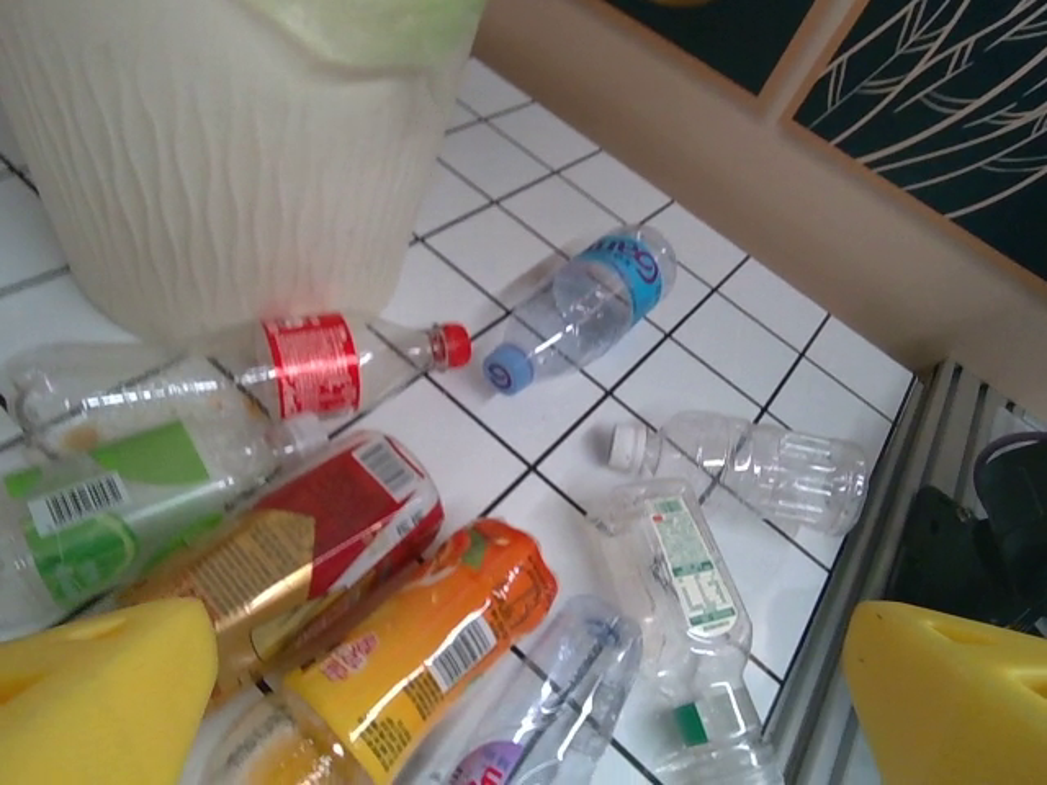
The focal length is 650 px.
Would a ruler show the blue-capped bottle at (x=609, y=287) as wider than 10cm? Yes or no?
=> no
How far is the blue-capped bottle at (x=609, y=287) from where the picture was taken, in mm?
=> 462
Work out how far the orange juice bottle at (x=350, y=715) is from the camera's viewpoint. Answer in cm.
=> 25.2
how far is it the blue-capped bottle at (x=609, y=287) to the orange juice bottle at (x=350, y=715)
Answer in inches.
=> 12.6
